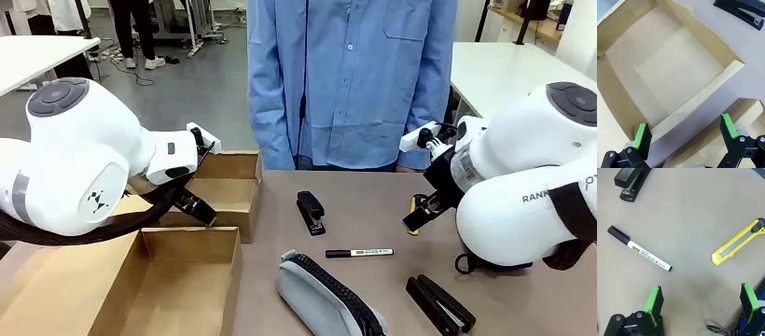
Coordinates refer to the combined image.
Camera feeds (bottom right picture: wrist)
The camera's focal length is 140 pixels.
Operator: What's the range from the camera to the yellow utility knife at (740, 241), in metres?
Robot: Roughly 0.258m from the viewpoint.
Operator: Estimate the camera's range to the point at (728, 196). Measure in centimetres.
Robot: It's roughly 26.8cm from the lens.
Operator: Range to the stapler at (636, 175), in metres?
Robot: Its depth is about 0.221m.
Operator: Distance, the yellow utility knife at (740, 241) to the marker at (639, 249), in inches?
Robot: About 7.3in.
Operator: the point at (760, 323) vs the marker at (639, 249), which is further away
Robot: The marker at (639, 249) is deeper.
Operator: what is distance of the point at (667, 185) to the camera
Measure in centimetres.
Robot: Estimated at 26.5cm.
